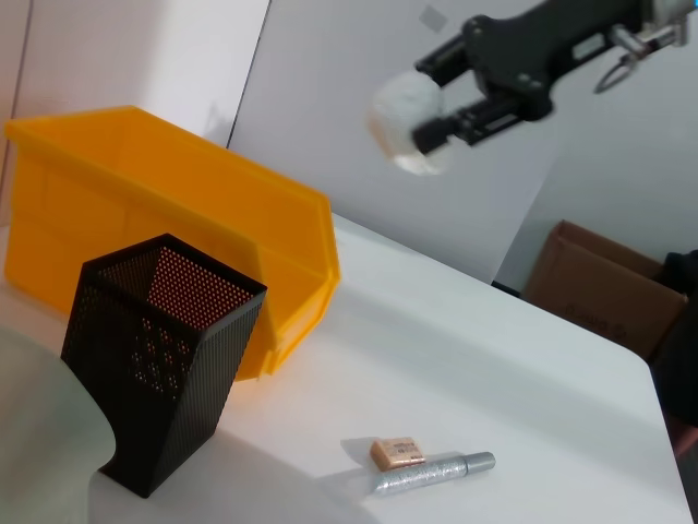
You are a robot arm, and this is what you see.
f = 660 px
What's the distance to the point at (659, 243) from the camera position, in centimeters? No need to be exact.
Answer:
Roughly 270 centimeters.
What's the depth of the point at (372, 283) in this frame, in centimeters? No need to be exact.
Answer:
That's 70 centimeters.
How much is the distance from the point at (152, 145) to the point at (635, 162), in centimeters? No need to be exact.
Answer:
Around 248 centimeters.
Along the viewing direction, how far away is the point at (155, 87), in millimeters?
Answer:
It's roughly 667 millimeters from the lens.
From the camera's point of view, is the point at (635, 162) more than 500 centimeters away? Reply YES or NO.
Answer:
NO
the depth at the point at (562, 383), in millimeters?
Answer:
Around 653 millimeters.
